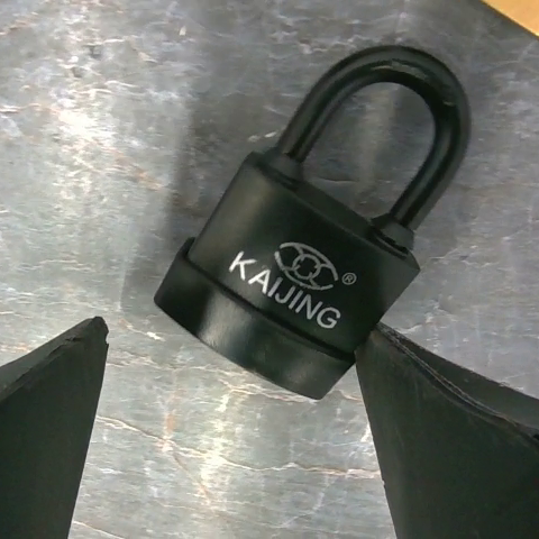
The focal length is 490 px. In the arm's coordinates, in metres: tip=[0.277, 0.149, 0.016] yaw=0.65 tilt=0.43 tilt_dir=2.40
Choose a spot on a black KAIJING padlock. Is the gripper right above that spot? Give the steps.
Black KAIJING padlock: pixel (286, 280)
Going straight down, the gripper lands at: (232, 308)
Error right in the image ≈ 0.016 m
Error up in the image ≈ 0.027 m
Image right, in the arm's axes = (cos(yaw), sin(yaw)) = (cos(0.65), sin(0.65)) = (0.796, 0.605)
Image up, in the arm's axes = (-sin(yaw), cos(yaw)) = (-0.605, 0.796)
Move = error right * image right + error up * image up = 0.016 * (0.796, 0.605) + 0.027 * (-0.605, 0.796) = (-0.004, 0.031) m
Goal = tip + move = (0.277, 0.149) + (-0.004, 0.031) = (0.273, 0.180) m
Distance to move = sqrt((-0.004)^2 + 0.031^2) = 0.031 m
Lined up (within 0.02 m)? 0.031 >= 0.02, so no
